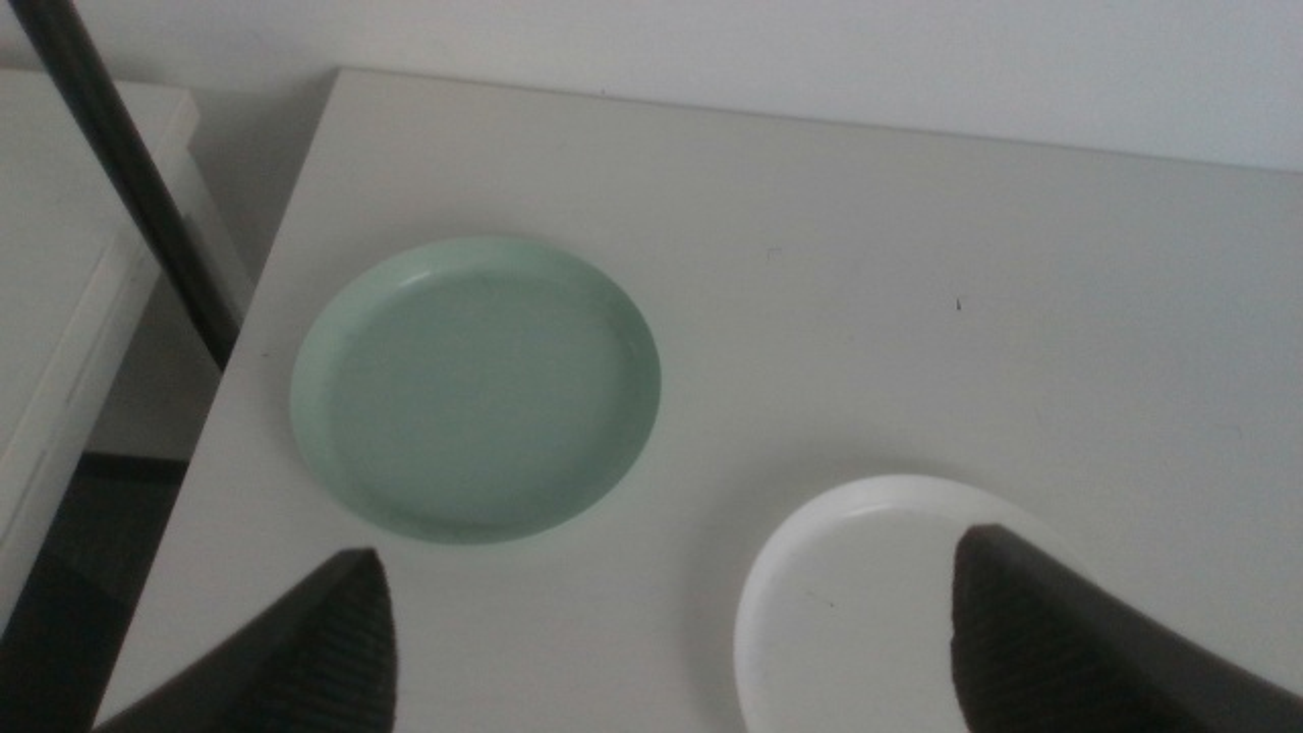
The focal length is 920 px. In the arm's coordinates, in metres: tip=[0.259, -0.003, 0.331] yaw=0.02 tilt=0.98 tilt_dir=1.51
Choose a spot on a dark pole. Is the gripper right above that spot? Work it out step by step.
Dark pole: at (131, 174)
Where the gripper would land: below the picture
Offset right in the picture ~ -0.206 m
Offset up in the picture ~ 0.259 m
Picture right, in the arm's axes = (cos(yaw), sin(yaw)) = (cos(0.02), sin(0.02)) = (1.000, 0.020)
Picture up, in the arm's axes = (-sin(yaw), cos(yaw)) = (-0.020, 1.000)
Move = offset right * picture right + offset up * picture up = -0.206 * (1.000, 0.020) + 0.259 * (-0.020, 1.000) = (-0.211, 0.255) m
Target = tip + move = (0.259, -0.003) + (-0.211, 0.255) = (0.048, 0.252) m
Distance to move = sqrt((-0.211)**2 + 0.255**2) = 0.331 m
Lined up (within 0.02 m)? 0.331 >= 0.02, so no
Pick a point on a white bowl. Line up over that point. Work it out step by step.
White bowl: at (894, 599)
Where the gripper would land: below the picture
Offset right in the picture ~ 0.138 m
Offset up in the picture ~ 0.107 m
Picture right, in the arm's axes = (cos(yaw), sin(yaw)) = (cos(0.02), sin(0.02)) = (1.000, 0.020)
Picture up, in the arm's axes = (-sin(yaw), cos(yaw)) = (-0.020, 1.000)
Move = offset right * picture right + offset up * picture up = 0.138 * (1.000, 0.020) + 0.107 * (-0.020, 1.000) = (0.136, 0.110) m
Target = tip + move = (0.259, -0.003) + (0.136, 0.110) = (0.395, 0.107) m
Distance to move = sqrt(0.136**2 + 0.110**2) = 0.175 m
Lined up already (within 0.02 m)? 0.175 >= 0.02, so no
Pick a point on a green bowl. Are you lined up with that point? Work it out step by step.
Green bowl: at (475, 387)
Where the gripper would land: below the picture
Offset right in the picture ~ -0.068 m
Offset up in the picture ~ 0.224 m
Picture right, in the arm's axes = (cos(yaw), sin(yaw)) = (cos(0.02), sin(0.02)) = (1.000, 0.020)
Picture up, in the arm's axes = (-sin(yaw), cos(yaw)) = (-0.020, 1.000)
Move = offset right * picture right + offset up * picture up = -0.068 * (1.000, 0.020) + 0.224 * (-0.020, 1.000) = (-0.072, 0.223) m
Target = tip + move = (0.259, -0.003) + (-0.072, 0.223) = (0.187, 0.220) m
Distance to move = sqrt((-0.072)**2 + 0.223**2) = 0.234 m
Lined up (within 0.02 m)? 0.234 >= 0.02, so no
